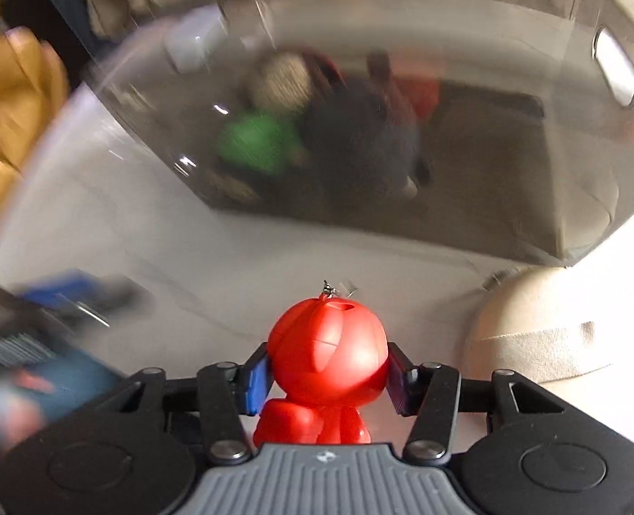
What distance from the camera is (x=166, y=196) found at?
324 mm

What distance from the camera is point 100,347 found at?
26.6 cm

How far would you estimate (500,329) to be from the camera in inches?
6.66

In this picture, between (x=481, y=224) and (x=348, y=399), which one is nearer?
(x=348, y=399)

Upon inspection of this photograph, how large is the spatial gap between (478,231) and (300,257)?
131 millimetres

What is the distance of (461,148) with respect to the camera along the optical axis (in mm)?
139

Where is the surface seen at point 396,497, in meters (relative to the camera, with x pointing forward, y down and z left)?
(0.044, 0.039, -0.013)

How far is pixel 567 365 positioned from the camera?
0.151 meters

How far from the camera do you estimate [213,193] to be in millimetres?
255

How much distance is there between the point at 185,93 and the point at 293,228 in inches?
5.59

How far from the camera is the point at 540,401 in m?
0.070

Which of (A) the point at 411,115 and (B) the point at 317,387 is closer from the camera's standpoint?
(B) the point at 317,387

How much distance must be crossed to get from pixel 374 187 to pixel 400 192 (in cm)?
1.5

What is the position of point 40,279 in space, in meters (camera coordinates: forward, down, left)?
(0.333, 0.023, 0.362)

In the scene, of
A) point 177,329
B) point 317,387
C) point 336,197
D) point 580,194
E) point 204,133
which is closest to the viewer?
point 317,387

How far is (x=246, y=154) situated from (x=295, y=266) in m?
0.096

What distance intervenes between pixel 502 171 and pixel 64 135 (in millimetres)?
698

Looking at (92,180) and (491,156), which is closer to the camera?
(491,156)

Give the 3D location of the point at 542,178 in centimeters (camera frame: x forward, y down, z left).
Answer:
(13.4, -3.9, -10.8)

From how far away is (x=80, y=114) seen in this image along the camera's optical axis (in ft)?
1.650

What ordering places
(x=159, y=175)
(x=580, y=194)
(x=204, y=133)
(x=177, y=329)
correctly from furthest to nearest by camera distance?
(x=159, y=175) → (x=177, y=329) → (x=204, y=133) → (x=580, y=194)

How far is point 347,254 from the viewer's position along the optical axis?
250 millimetres

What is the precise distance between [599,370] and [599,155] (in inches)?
6.41
